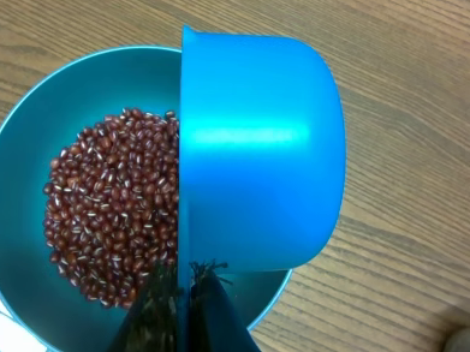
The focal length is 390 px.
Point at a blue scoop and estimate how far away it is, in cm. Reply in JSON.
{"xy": [261, 112], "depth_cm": 10.2}
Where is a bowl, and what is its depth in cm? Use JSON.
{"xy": [122, 77], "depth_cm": 23.3}
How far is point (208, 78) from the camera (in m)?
0.104
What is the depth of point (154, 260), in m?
0.235
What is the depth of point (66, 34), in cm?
33.1
